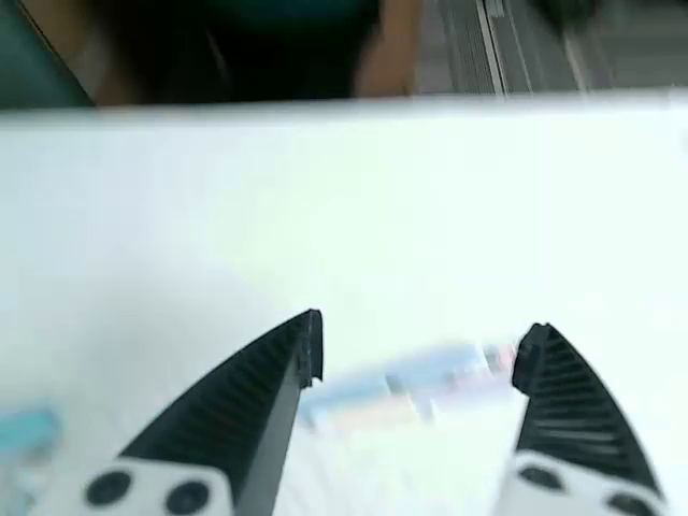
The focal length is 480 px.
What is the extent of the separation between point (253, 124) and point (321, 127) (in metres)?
0.064

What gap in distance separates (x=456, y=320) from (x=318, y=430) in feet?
0.398

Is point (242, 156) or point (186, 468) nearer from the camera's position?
point (186, 468)

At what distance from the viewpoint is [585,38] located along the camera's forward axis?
1409mm

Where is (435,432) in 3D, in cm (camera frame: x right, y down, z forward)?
(5.1, 11.2, 31.2)

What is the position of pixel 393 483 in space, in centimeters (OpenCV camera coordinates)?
(2.4, 13.8, 29.9)

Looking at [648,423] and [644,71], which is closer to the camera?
[648,423]

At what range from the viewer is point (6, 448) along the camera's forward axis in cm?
31.1

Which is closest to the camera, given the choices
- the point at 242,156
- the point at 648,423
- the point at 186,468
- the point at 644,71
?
the point at 186,468

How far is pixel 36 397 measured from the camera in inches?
13.02

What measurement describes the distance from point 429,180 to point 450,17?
1.271 m

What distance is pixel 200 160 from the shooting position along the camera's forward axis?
429 mm

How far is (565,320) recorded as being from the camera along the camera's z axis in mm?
343

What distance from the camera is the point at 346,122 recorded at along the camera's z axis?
1.449 feet

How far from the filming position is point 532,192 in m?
0.397

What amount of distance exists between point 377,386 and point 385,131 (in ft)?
0.746

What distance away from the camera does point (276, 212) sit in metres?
0.398

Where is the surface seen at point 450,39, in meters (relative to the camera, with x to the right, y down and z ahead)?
(0.279, -0.643, 1.427)

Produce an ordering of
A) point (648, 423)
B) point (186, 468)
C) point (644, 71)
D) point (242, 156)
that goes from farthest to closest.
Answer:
point (644, 71)
point (242, 156)
point (648, 423)
point (186, 468)

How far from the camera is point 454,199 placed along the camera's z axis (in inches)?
15.63

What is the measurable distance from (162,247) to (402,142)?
8.68 inches

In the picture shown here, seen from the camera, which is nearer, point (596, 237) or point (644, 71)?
point (596, 237)

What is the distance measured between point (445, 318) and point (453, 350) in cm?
2.4
